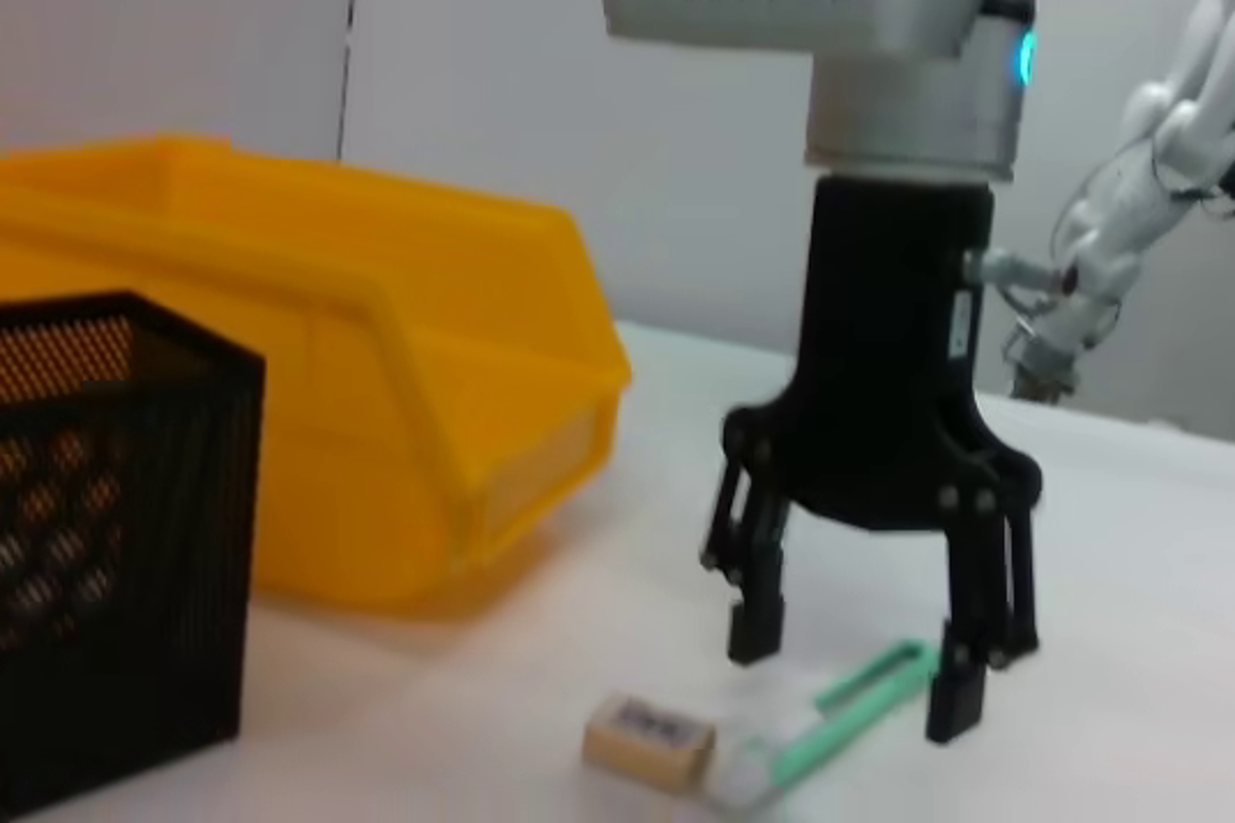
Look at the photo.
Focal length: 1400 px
the eraser longest dimension: 3.5 cm
the eraser grip opening: 2.2 cm
measured depth of the eraser: 38.4 cm
the holder range from camera: 33.0 cm
the knife observed depth: 40.8 cm
